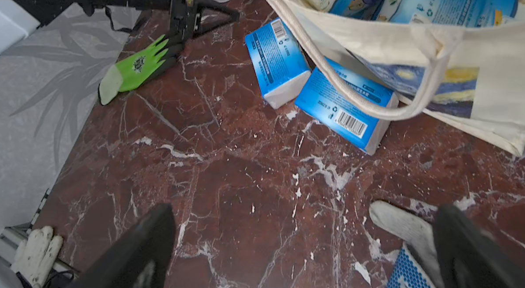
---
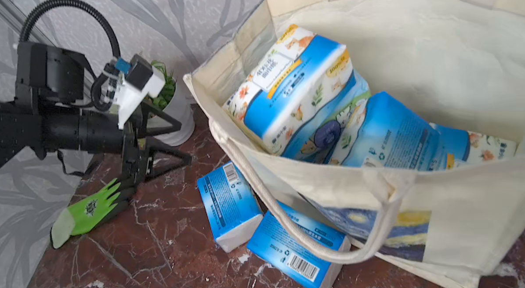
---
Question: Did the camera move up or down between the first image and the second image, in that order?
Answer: up

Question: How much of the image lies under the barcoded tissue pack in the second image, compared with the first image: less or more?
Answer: less

